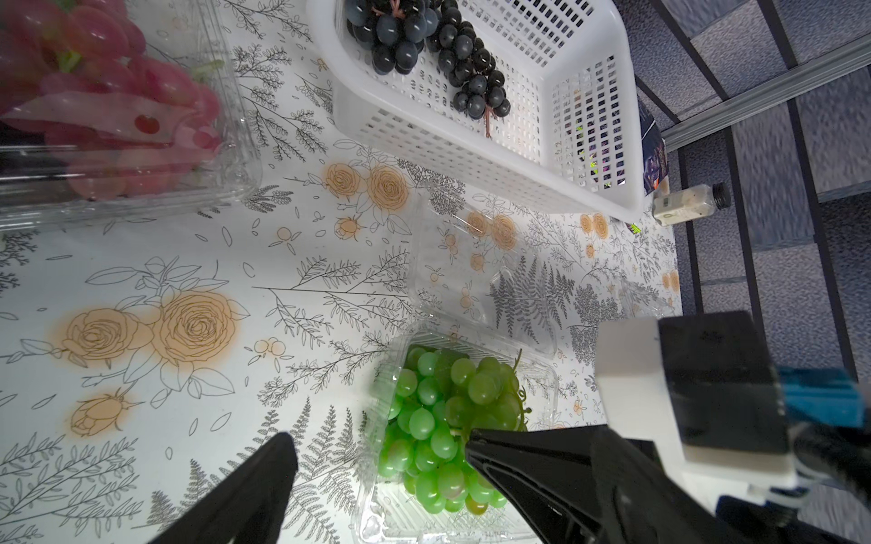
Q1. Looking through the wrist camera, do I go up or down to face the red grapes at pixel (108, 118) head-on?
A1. up

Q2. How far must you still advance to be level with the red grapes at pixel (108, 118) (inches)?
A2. about 3.3in

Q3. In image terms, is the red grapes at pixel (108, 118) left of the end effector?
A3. yes

